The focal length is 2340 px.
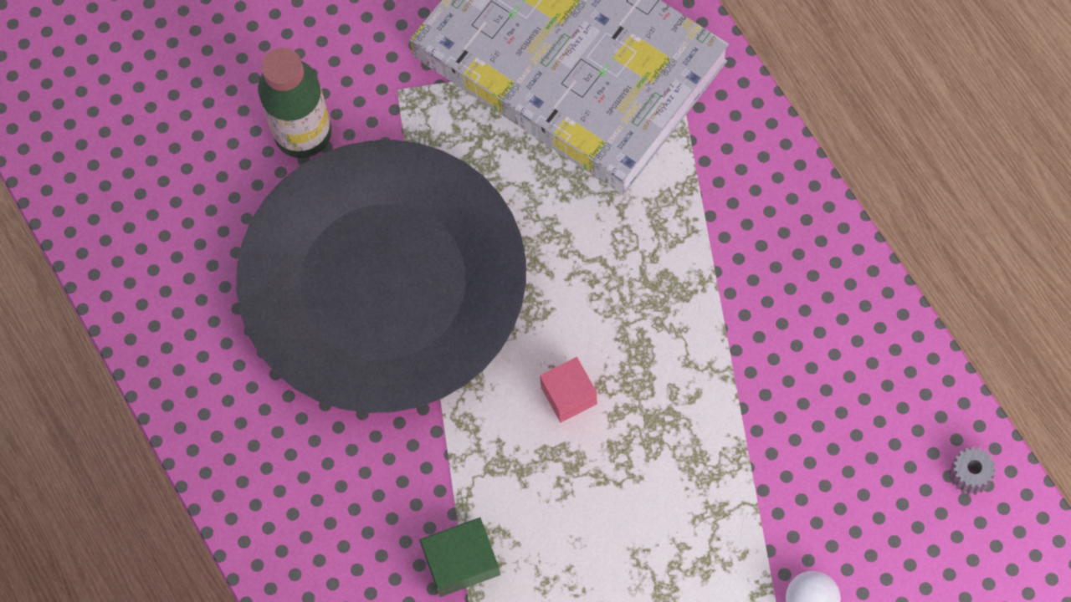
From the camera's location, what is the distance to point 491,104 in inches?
73.56

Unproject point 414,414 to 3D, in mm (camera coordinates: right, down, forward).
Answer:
(-93, 87, 1795)

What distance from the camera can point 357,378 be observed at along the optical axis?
1794 mm

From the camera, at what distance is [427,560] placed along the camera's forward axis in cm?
172.5

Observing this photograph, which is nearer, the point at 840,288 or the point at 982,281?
the point at 840,288

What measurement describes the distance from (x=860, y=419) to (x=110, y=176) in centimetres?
62.3

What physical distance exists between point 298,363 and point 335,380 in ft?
0.106

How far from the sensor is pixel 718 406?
1788 millimetres

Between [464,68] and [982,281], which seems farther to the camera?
[982,281]

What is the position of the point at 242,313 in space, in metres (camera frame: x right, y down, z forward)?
(-0.226, 0.009, 1.804)

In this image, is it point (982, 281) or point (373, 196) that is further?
point (982, 281)

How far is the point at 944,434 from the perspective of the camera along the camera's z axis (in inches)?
69.93

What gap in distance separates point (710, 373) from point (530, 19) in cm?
32.1

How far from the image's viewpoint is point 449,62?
1.857 meters

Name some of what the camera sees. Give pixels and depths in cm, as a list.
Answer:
- gear (976, 463): 175.3 cm
- block (460, 557): 172.5 cm

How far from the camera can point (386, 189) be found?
1848 mm

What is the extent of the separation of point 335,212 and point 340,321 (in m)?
0.090

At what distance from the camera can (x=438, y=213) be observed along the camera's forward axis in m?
1.842
